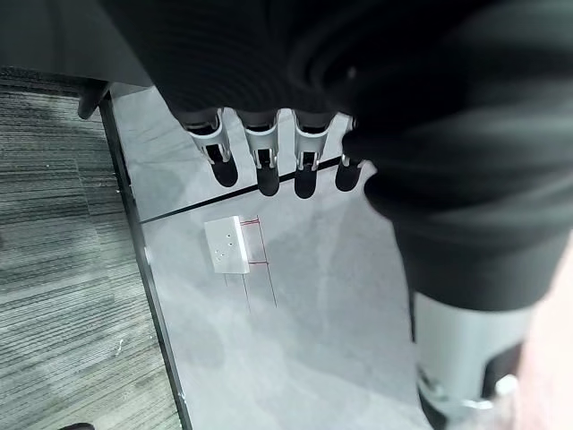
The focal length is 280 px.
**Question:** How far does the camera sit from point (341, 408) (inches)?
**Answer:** That's 14.2 in.

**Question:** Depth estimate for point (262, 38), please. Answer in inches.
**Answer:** I'd estimate 2.4 in.

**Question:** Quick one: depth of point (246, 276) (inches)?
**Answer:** Close to 17.6 in.

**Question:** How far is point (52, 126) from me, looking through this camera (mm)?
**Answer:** The camera is 571 mm from point (52, 126).

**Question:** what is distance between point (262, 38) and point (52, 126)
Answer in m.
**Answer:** That's roughly 0.723 m.

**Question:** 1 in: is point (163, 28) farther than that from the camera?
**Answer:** yes

